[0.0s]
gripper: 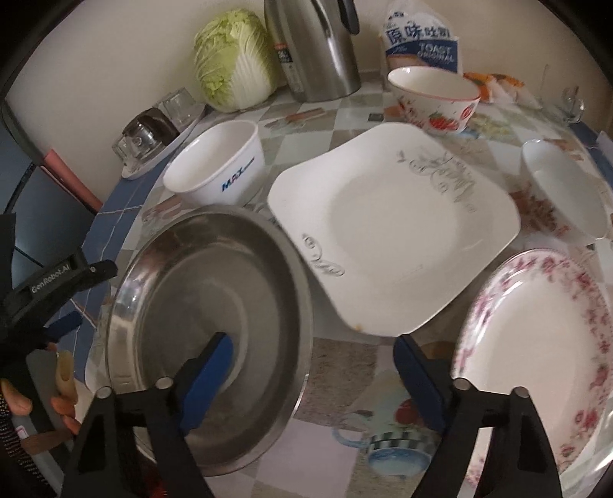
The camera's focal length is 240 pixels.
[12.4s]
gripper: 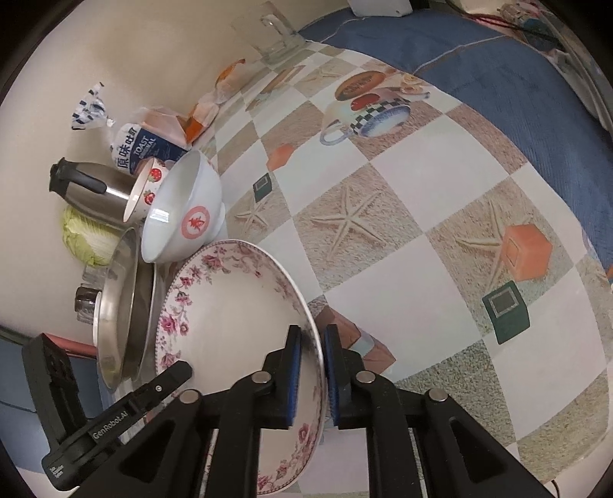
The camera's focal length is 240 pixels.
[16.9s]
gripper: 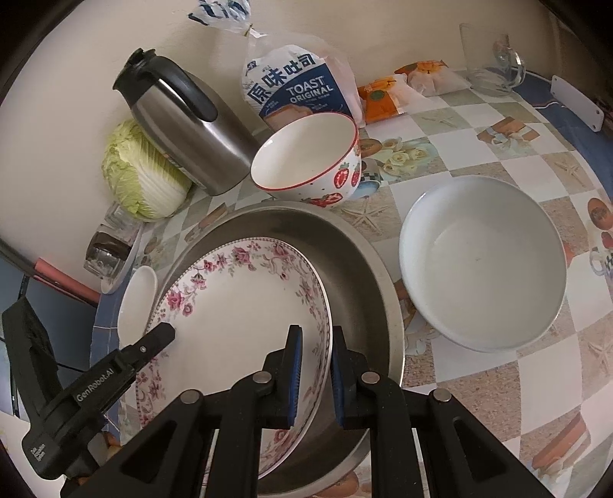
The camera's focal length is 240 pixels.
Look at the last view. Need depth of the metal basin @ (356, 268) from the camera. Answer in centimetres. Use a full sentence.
Seen from the camera, the metal basin @ (356, 268) lies at a depth of 14.2 cm.
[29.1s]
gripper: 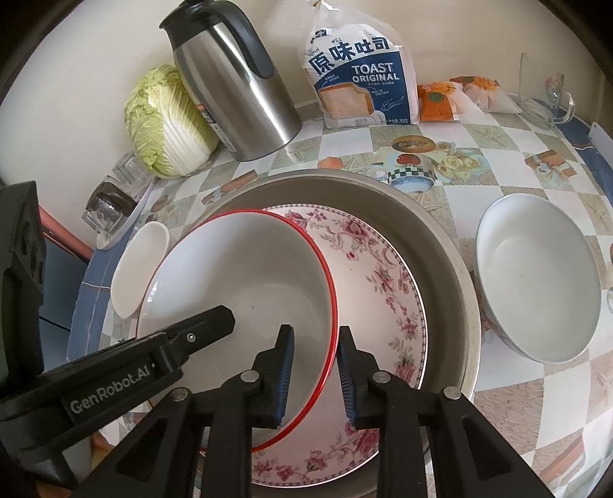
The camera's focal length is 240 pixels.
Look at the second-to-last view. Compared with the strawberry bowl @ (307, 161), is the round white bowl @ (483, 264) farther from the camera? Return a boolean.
false
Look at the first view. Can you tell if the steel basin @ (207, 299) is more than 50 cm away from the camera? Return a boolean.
false
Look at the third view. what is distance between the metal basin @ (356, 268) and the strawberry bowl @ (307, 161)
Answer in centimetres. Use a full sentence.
From the metal basin @ (356, 268) to the strawberry bowl @ (307, 161) it is 17.3 cm.
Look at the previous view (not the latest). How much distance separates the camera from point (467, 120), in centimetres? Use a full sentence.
The estimated depth of point (467, 120) from the camera is 20.4 cm.
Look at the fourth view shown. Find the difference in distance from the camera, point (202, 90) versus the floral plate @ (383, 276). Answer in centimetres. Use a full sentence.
The depth of point (202, 90) minus the depth of the floral plate @ (383, 276) comes out to 8.1 cm.
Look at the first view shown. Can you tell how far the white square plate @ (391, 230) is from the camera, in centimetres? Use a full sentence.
The white square plate @ (391, 230) is at a depth of 17.6 cm.
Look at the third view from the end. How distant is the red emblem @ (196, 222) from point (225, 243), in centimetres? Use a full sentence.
A straight line from point (225, 243) to the red emblem @ (196, 222) would be 3.7 cm long.
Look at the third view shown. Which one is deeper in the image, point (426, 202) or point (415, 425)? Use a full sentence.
Of the pair point (415, 425) and point (426, 202), the one farther out is point (426, 202).
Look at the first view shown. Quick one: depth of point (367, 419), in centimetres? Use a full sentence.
Relative to the camera, point (367, 419) sits at a depth of 12.8 cm.
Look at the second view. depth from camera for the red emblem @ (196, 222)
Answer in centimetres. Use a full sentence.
Measured from the camera, the red emblem @ (196, 222) is 16.3 cm away.
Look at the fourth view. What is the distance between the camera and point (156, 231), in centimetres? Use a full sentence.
Point (156, 231) has a depth from the camera of 22.6 cm.
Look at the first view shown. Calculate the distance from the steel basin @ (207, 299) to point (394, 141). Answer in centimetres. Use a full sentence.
A straight line from the steel basin @ (207, 299) to point (394, 141) would be 23.5 cm long.
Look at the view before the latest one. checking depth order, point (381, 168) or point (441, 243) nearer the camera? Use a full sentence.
Of the two, point (381, 168) and point (441, 243), the one nearest the camera is point (441, 243).
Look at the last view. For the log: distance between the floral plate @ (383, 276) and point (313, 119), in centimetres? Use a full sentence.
The Euclidean distance from the floral plate @ (383, 276) to point (313, 119) measures 31.1 cm.
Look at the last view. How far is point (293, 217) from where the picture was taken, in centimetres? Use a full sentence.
The depth of point (293, 217) is 16.5 cm.
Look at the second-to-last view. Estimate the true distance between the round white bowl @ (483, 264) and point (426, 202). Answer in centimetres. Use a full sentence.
The straight-line distance between the round white bowl @ (483, 264) and point (426, 202) is 5.9 cm.
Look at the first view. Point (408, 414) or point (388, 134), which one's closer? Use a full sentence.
Looking at point (388, 134) and point (408, 414), what sits nearer the lens is point (408, 414).
